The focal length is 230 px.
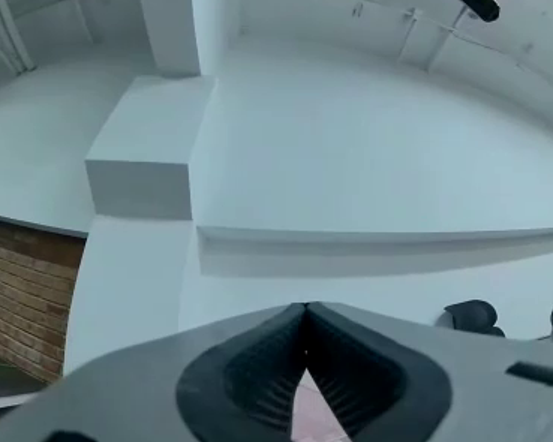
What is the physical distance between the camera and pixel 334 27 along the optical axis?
1380 mm

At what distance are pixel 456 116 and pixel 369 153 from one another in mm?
1025

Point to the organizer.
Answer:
(321, 433)

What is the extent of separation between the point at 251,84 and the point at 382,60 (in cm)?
123.9

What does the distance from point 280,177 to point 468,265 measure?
109.0cm

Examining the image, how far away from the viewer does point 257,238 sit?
926 millimetres

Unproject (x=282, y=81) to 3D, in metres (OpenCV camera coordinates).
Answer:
(0.024, -0.842, 1.214)

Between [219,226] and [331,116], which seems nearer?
[219,226]

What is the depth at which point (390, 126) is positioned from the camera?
1.13 meters

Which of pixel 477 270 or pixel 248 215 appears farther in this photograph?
pixel 477 270

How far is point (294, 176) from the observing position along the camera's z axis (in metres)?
0.94

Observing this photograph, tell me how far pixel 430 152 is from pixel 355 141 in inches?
19.02

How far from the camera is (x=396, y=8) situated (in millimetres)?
1137

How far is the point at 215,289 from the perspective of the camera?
34.85 inches

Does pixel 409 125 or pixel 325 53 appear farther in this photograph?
pixel 325 53

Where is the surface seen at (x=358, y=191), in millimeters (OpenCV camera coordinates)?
(356, -126, 930)

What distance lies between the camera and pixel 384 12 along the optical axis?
1.19 m

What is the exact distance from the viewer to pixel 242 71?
4.054 ft
